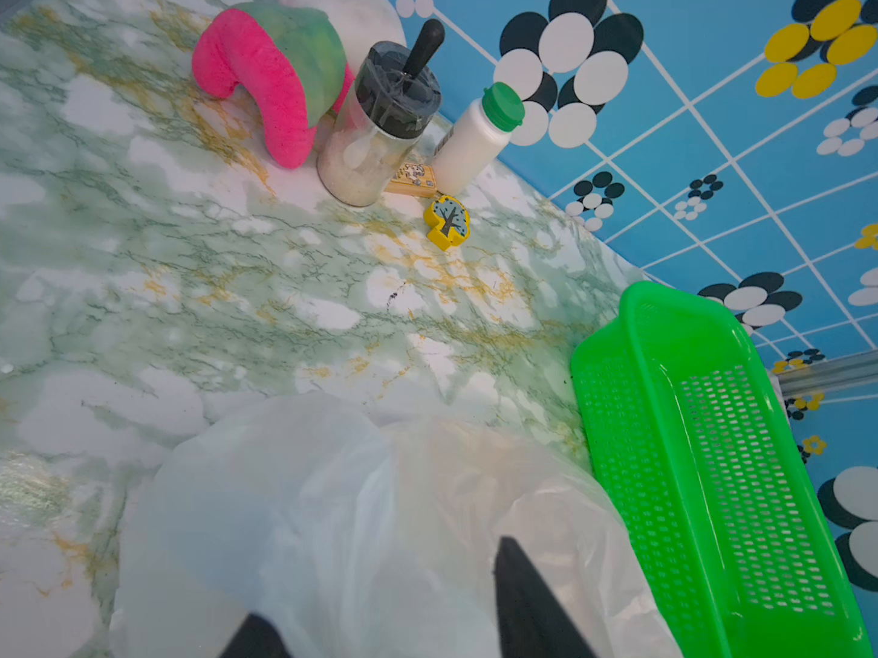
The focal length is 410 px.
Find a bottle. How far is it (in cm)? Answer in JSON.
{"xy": [478, 136], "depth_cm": 38.3}
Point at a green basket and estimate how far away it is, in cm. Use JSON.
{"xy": [700, 470], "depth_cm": 51.2}
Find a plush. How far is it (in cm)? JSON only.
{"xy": [268, 48], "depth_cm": 29.3}
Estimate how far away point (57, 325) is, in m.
0.234
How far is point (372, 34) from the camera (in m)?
0.352
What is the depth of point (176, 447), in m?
0.227
